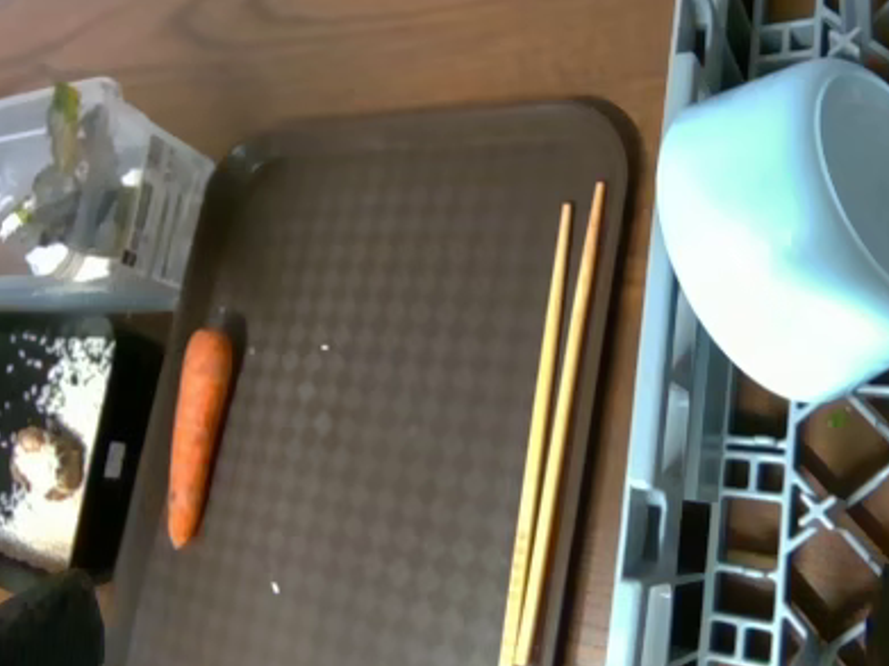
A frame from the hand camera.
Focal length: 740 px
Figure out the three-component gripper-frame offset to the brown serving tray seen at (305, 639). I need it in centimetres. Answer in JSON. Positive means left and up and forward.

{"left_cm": 10.5, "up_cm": -23.8, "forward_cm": 23.3}

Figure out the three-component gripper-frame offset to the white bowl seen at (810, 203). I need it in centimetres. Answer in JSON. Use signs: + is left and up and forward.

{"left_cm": -9.0, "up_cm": 2.5, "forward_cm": 13.8}

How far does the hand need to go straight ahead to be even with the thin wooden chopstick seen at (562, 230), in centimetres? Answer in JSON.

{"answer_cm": 30.4}

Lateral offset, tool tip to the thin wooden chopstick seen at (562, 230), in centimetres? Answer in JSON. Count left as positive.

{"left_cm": -3.4}

